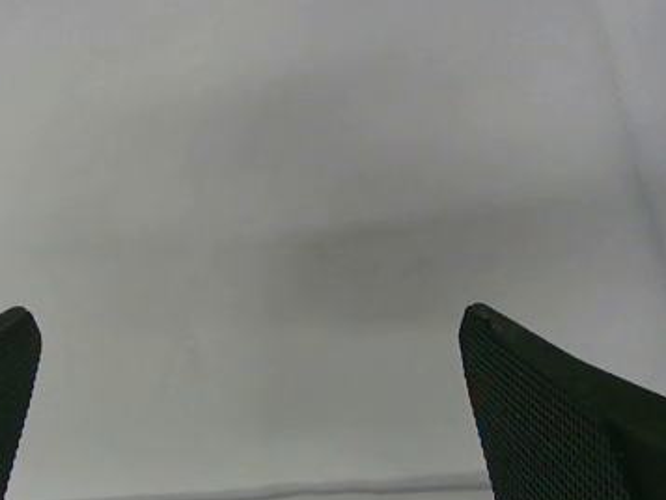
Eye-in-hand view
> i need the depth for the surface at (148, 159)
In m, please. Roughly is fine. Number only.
0.21
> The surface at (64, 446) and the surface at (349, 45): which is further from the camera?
surface at (64, 446)
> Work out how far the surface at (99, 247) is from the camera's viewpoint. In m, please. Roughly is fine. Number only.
0.22
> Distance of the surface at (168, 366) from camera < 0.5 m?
Yes
